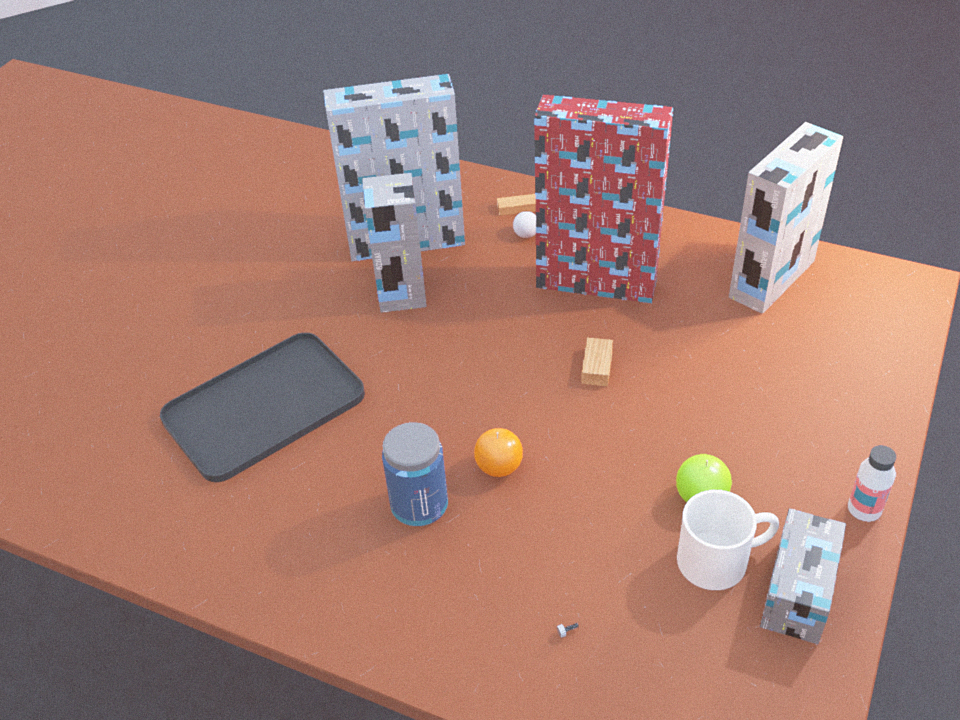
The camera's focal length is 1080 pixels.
1. Say how far the jar seen at (415, 474) is from the spot at pixel (112, 306). (Unit: m)
0.7
2. Which one is farther, camera-wise: the spot at pixel (737, 207) or the mug seen at (719, 528)?
spot at pixel (737, 207)
3. What is the depth value of the box seen at (600, 195)? (Unit: m)
1.5
4. Depth reading at the jar seen at (415, 474)? (Unit: m)
1.3
5. Is the spot at pixel (600, 375) nearer to the point the photo was taken from than the spot at pixel (506, 203)?
yep
6. Taking depth into account, what's the distance between the spot at pixel (506, 203) and the spot at pixel (600, 375)? (Unit: m)
0.4
